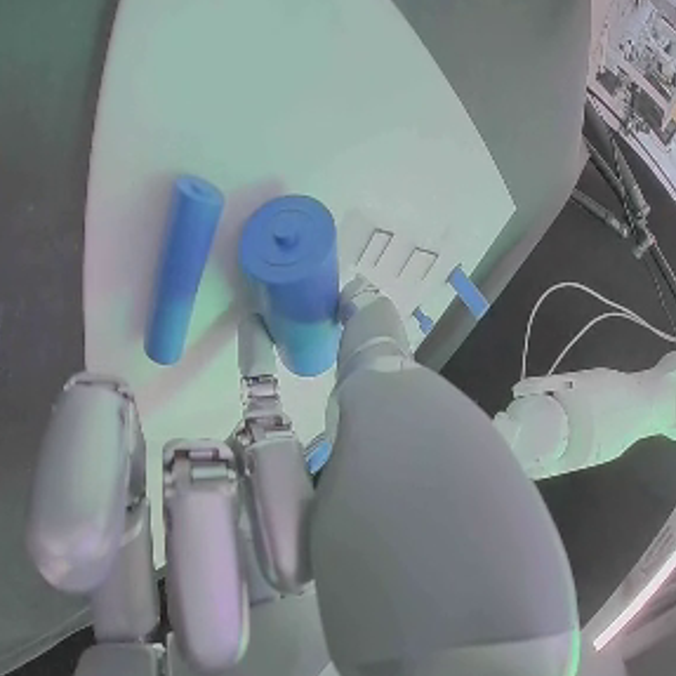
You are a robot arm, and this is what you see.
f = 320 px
lens-to-slimmer blue rod at (182, 264) distance - 8.4 cm
estimated depth of the surface at (361, 104) - 11.1 cm
depth at the surface at (147, 206) - 8.1 cm
excess range of the surface at (439, 290) relative to the surface at (363, 227) - 16.2 cm
the surface at (305, 74) depth value - 8.9 cm
sensor-to-surface at (427, 194) distance - 18.4 cm
distance camera to the surface at (361, 213) - 15.3 cm
